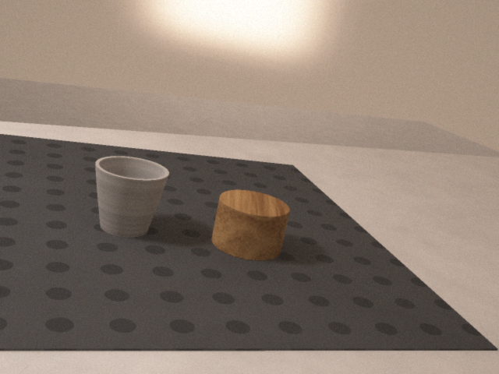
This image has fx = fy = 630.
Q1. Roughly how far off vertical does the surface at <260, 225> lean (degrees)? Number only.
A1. 0

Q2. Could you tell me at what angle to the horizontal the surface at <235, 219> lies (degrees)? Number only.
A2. 90

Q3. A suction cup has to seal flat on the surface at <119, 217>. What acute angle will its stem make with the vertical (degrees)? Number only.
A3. 79

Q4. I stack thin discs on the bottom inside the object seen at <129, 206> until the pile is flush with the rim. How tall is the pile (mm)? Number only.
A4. 41

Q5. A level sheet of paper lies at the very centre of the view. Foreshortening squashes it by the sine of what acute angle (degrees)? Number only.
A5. 17

